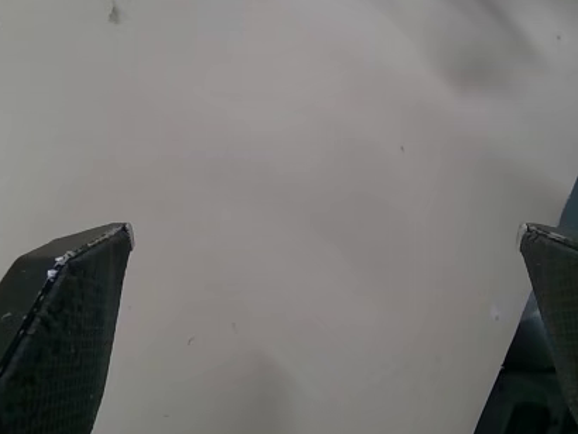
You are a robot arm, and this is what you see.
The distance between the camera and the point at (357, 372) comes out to 14.6 centimetres.
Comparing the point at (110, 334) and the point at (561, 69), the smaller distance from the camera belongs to the point at (110, 334).
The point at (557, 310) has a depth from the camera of 9.0 centimetres.
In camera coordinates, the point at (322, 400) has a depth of 13.8 centimetres.
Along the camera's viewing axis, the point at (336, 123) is 17.9 centimetres out.
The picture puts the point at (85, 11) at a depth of 15.1 centimetres.
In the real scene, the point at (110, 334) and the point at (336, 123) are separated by 11.0 centimetres, point to point.
